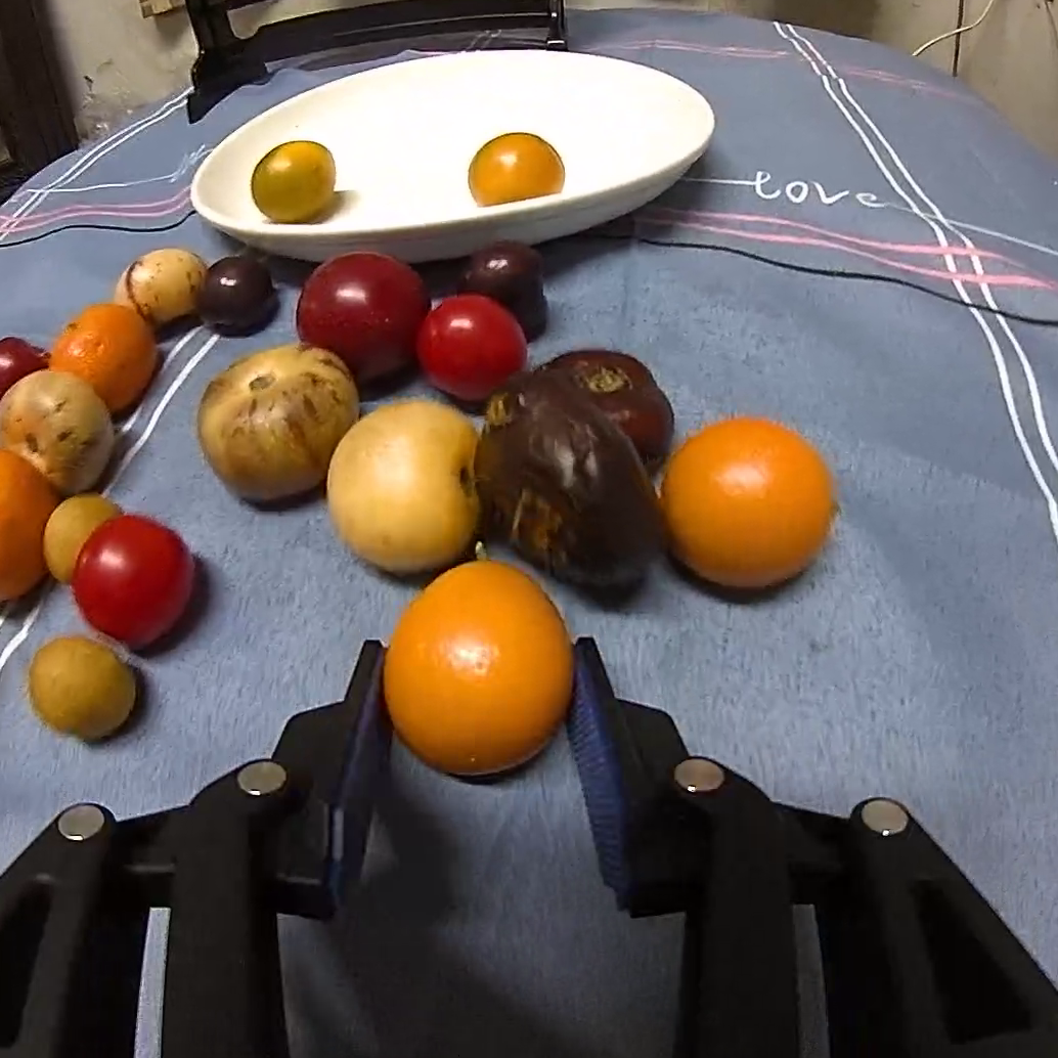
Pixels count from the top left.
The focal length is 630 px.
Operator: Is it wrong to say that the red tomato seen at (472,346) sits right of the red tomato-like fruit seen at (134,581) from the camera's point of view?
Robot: No.
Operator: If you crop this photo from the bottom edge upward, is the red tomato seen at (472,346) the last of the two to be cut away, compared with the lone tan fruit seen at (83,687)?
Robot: Yes.
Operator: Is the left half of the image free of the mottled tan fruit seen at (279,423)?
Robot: No.
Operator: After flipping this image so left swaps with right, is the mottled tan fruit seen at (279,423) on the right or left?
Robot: Right.
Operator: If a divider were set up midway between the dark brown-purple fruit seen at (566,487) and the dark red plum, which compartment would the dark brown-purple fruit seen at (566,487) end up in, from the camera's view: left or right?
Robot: Right.
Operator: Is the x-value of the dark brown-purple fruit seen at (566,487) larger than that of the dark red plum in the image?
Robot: Yes.
